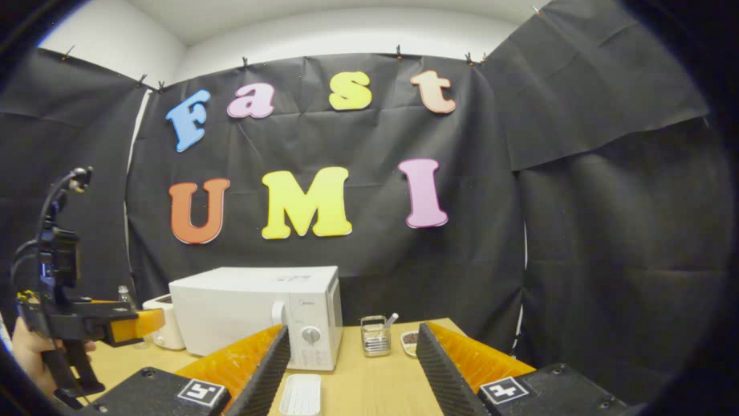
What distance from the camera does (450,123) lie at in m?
1.061

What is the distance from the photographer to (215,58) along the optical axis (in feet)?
4.087

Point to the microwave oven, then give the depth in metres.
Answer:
(264, 313), 0.495 metres

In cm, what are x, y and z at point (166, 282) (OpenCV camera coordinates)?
(-92.1, 37.1, 86.2)

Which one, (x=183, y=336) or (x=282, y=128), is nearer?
(x=183, y=336)

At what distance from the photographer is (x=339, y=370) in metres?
0.511

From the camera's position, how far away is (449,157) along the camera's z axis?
102.6 cm

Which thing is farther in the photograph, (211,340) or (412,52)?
(412,52)

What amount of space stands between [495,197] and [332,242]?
71.2 cm

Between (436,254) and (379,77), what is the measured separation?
37.93 inches

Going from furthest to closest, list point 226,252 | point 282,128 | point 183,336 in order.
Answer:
point 282,128, point 226,252, point 183,336

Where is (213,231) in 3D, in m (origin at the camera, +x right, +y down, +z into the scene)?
(-0.652, 0.104, 0.938)

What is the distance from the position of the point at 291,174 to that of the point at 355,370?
2.806 ft

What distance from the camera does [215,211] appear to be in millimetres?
953

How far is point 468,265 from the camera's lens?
967 mm

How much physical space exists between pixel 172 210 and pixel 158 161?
314 millimetres

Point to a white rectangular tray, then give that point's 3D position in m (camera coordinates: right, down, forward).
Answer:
[302, 400], at (-0.115, 0.402, 0.339)

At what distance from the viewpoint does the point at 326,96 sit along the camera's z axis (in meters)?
1.095

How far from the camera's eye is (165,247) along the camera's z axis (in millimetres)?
880
